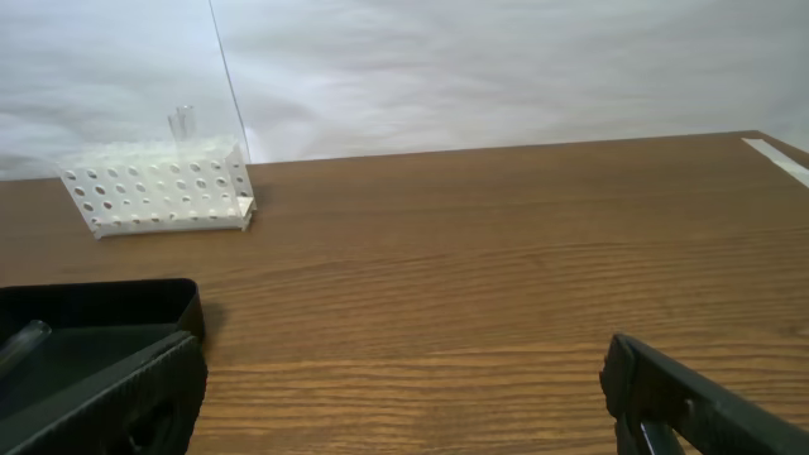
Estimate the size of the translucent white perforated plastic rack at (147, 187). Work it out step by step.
Real size: about 18.8 cm
Edges: (70, 193), (249, 182)
Size in pixels = sqrt((249 - 70)^2 + (193 - 182)^2) = 179 px
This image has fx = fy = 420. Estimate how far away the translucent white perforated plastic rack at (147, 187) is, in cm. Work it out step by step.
Depth = focal length * real size / size in pixels = 420 * 18.8 / 179 = 44.1 cm
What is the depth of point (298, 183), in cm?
56.8
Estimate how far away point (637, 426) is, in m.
0.086
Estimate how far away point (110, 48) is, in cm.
53.6
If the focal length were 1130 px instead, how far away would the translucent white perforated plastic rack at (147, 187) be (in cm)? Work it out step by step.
Depth = focal length * real size / size in pixels = 1130 * 18.8 / 179 = 118.7 cm
